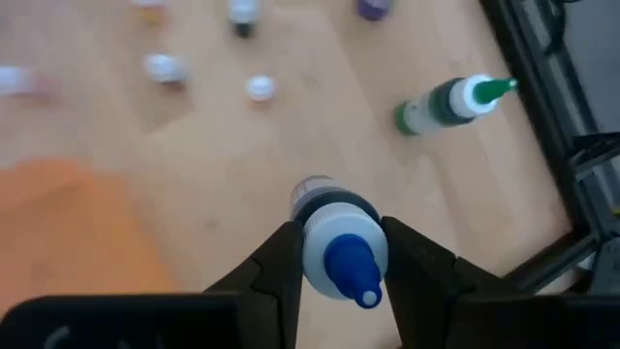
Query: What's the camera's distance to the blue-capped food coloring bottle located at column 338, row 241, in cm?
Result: Its depth is about 8.8 centimetres.
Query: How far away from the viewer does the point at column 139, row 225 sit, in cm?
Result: About 24.6 centimetres.
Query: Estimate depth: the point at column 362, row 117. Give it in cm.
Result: The camera is 28.6 centimetres from the point at column 362, row 117.
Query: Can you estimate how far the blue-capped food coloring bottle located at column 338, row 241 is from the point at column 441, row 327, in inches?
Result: About 1.3 inches, straight-line.
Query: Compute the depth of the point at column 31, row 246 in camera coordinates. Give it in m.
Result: The camera is 0.230 metres from the point at column 31, row 246.
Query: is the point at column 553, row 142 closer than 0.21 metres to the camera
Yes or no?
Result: No
